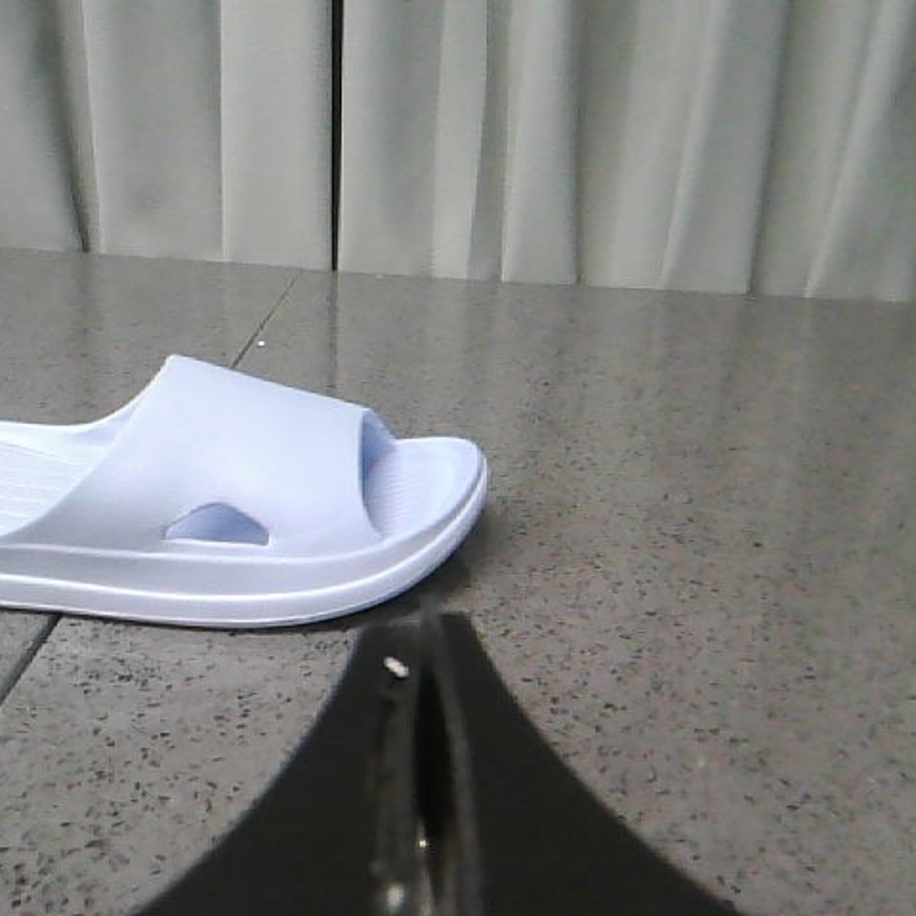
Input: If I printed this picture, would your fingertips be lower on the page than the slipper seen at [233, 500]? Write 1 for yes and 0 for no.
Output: 1.
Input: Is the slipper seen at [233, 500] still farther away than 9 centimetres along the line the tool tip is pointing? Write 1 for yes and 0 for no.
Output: 1
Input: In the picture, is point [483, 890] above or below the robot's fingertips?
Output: Point [483, 890] appears below the robot's fingertips in the picture.
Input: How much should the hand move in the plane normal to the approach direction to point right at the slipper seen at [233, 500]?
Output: It's 5.5 centimetres to the left and 4.9 centimetres down.
